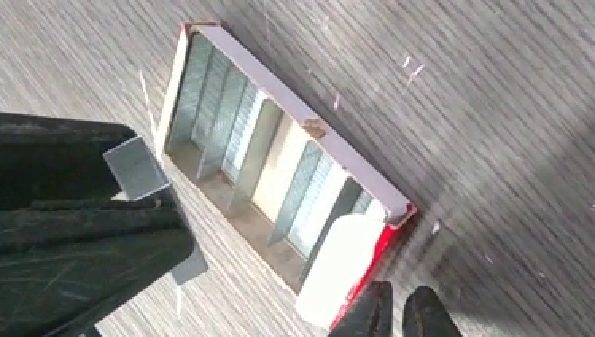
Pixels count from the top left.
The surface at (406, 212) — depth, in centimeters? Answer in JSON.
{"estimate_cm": 14.2}

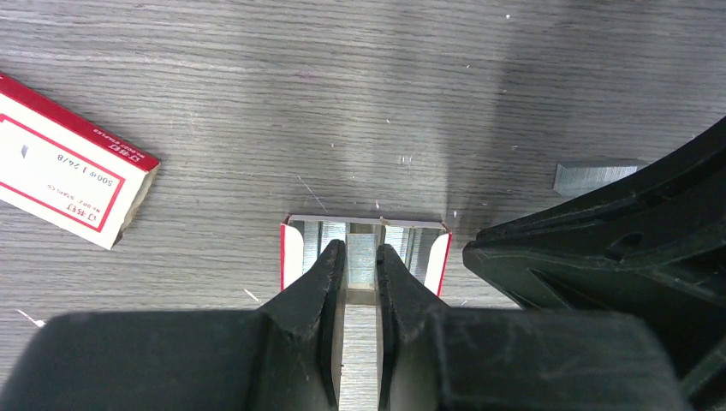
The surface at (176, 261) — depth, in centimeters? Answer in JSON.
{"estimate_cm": 16.4}

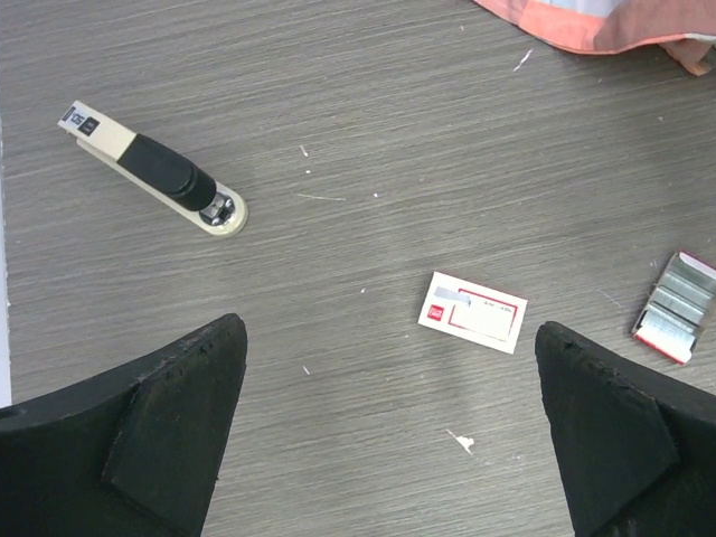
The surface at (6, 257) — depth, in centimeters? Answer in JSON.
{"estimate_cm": 39.6}

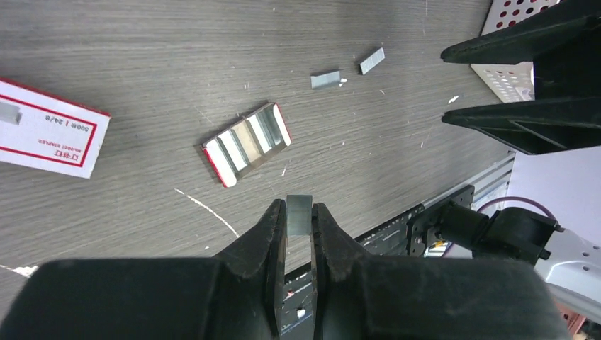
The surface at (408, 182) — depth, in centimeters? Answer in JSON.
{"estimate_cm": 43.2}

